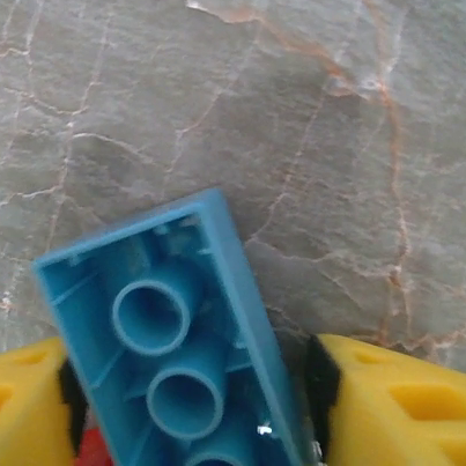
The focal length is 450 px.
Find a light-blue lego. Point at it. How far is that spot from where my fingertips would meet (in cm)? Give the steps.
Where the fingertips would meet: at (199, 354), depth ≈ 9.3 cm
Light-blue lego: at (158, 309), depth ≈ 8.4 cm
Forward = object depth - fingertip depth = 8.4 - 9.3 = -0.9 cm
Right of the fingertips ≈ -0.8 cm
Down from the fingertips ≈ -1.2 cm
Straight-line distance = sqrt(forward^2 + right^2 + down^2) = sqrt((-0.9)^2 + (-0.8)^2 + (-1.2)^2) = 1.7 cm
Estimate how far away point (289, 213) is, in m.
0.09
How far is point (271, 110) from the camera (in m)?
0.09
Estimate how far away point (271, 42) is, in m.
0.09
